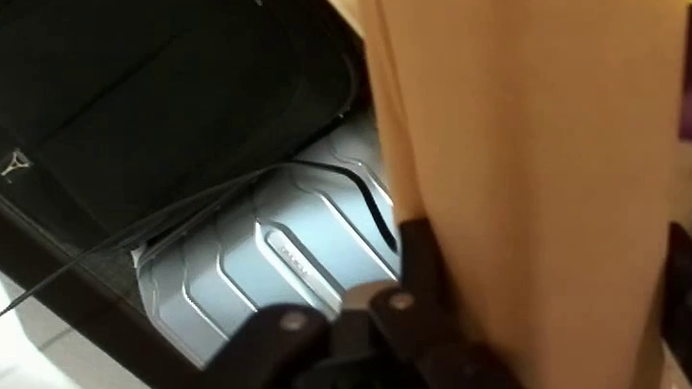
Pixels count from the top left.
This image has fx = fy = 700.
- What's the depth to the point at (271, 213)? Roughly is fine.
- roughly 0.87 m
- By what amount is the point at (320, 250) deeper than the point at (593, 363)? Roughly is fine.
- roughly 0.72 m
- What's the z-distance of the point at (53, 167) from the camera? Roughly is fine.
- roughly 0.86 m
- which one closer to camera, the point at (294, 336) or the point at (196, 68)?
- the point at (294, 336)
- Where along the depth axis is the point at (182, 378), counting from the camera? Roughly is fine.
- roughly 1.15 m
